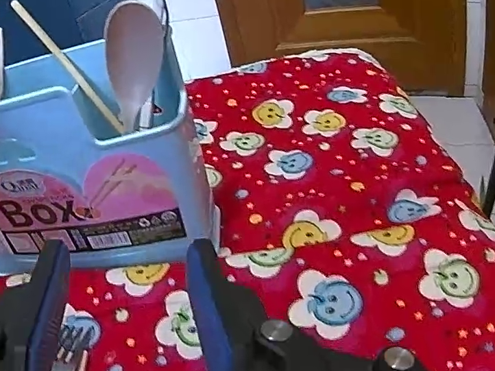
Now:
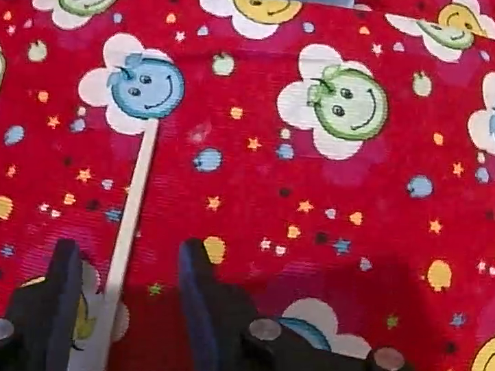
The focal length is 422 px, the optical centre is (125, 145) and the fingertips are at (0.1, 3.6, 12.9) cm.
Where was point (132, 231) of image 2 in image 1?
out of view
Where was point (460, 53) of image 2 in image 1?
[279, 268]
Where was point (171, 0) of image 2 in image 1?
[90, 277]
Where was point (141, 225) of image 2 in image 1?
out of view
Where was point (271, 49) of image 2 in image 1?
[149, 300]
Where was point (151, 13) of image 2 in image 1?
[78, 287]
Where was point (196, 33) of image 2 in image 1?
[104, 298]
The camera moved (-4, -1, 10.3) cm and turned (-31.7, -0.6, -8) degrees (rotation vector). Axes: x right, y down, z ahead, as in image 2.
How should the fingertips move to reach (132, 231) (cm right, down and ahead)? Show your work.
Match in image 1: out of view, so can't triangulate
Depth ≈ 13.0 cm
Right of the camera = (x - centre x) · depth / focal length = (132 - 125) · 13.0 / 422 = 0.2 cm
Down from the camera = (y - centre y) · depth / focal length = (231 - 145) · 13.0 / 422 = 2.6 cm
Offset = (right, down, depth) - fingertips = (0.2, 2.6, 13.0) - (0.1, 3.6, 12.9) = (0.1, -1.0, 0.1) cm
If I closed now, would that point be between the fingertips? yes
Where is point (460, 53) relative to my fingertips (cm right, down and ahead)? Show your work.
Match in image 1: (279, 268)
Lens distortion: too large to triangulate
Depth ≈ 11.8 cm
Right of the camera ≈ 12.6 cm
Down from the camera ≈ -3.4 cm
Offset = (right, down, depth) - fingertips = (12.6, -3.4, 11.8) - (0.1, 3.6, 12.9) = (12.5, -7.0, -1.1) cm
If I closed now, would that point be between the fingertips? no
